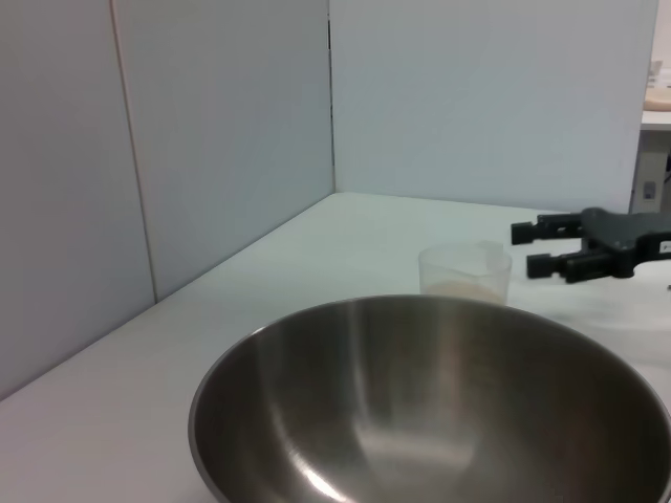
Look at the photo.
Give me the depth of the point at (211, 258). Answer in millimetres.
Roughly 676 mm from the viewpoint.
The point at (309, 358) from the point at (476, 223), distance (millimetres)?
The distance is about 454 mm.
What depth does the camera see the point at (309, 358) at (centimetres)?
Around 38.7 cm.
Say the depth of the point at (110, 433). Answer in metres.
0.430 m or so.
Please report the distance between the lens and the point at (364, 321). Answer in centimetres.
Close to 40.1 cm.
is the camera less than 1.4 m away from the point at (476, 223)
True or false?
true
